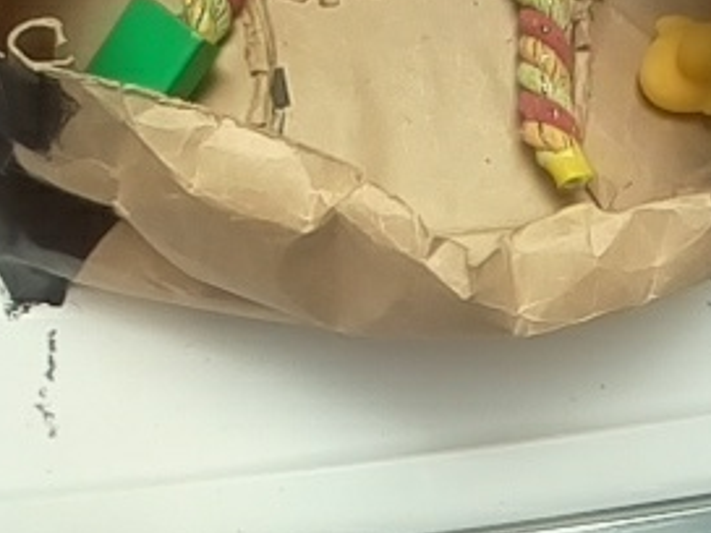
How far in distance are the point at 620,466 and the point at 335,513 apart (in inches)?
3.83

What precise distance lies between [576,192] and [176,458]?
16.3 centimetres

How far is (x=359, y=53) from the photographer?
0.304 meters

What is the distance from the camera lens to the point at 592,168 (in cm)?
27.8

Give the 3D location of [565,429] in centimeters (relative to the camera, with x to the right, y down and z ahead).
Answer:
(7.1, 5.5, 28.8)

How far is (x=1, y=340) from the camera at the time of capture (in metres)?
0.297

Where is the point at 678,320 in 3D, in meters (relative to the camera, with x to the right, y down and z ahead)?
(0.110, 0.018, 0.292)

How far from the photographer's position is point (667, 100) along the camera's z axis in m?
0.287

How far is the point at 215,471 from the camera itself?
0.289m

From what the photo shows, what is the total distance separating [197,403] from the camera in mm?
292

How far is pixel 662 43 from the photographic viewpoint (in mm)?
288

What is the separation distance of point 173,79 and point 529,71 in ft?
0.381

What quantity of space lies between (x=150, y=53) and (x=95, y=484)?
5.70 inches

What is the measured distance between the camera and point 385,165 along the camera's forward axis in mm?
300

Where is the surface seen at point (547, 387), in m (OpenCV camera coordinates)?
(0.065, 0.041, 0.290)

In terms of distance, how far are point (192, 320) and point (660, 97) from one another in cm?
17.5

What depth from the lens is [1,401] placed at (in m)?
0.295

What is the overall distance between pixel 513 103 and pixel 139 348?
0.507 ft
